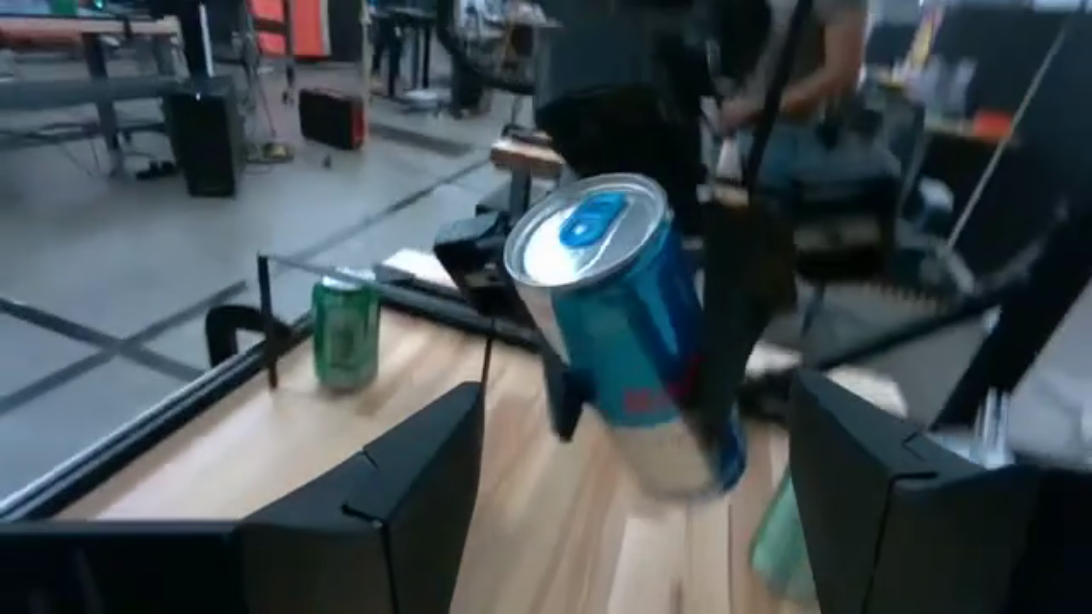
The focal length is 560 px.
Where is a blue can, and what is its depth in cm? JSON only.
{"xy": [598, 263], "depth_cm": 15.9}
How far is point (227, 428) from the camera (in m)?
0.509
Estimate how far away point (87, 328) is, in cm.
192.5
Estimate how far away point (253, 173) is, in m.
3.508
